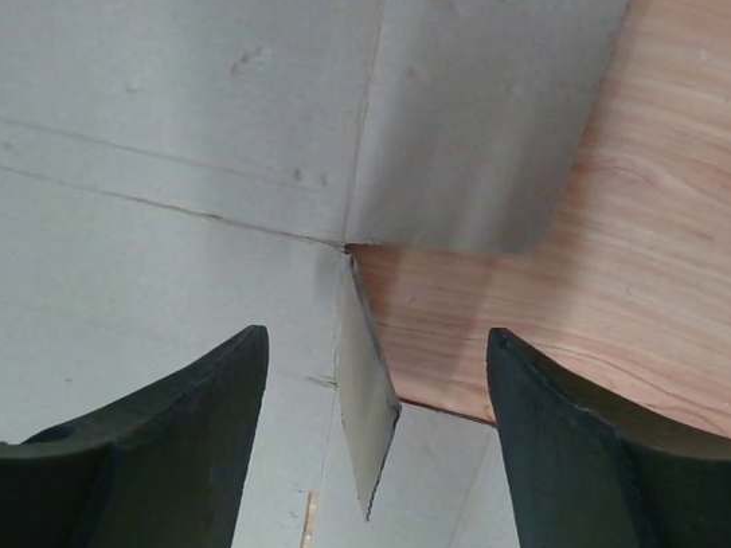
What's the range from the camera to the spot at (188, 531)?
[A] 1 centimetre [B] 2 centimetres [C] 9 centimetres [D] 4 centimetres
C

Range to the spot at (413, 143)?
[A] 10 centimetres [B] 15 centimetres
B

Camera-to-spot at (143, 293) range?
[A] 20 centimetres [B] 64 centimetres [C] 116 centimetres [D] 36 centimetres
A

How far does the spot at (595, 24) lie from the point of view of this shot?
[A] 3 centimetres [B] 13 centimetres [C] 6 centimetres
B

Estimate depth: the spot at (2, 169).
[A] 37 centimetres [B] 74 centimetres [C] 19 centimetres [D] 9 centimetres
C

Give the 3D distance separating the spot at (595, 24) and the spot at (143, 293).
[A] 55 centimetres [B] 31 centimetres [C] 17 centimetres [D] 97 centimetres
C

Work out how far the spot at (333, 164) is from the camera's viewpoint.
[A] 52 centimetres [B] 93 centimetres [C] 16 centimetres [D] 29 centimetres
C

